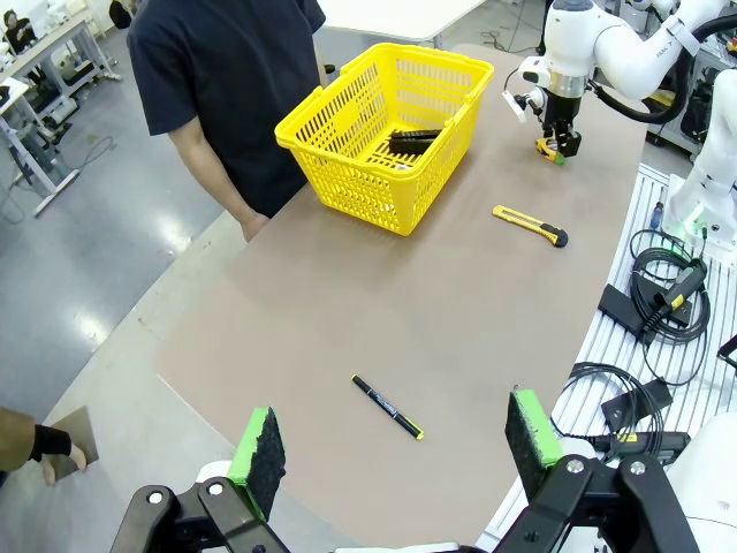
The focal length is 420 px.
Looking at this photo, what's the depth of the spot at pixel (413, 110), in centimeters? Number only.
83.5

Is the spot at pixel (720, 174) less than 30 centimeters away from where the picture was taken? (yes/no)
No

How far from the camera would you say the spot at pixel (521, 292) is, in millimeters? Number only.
641

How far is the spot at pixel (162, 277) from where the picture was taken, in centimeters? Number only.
188.2

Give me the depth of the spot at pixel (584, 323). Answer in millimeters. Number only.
596

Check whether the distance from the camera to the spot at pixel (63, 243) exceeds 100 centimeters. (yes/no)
Yes

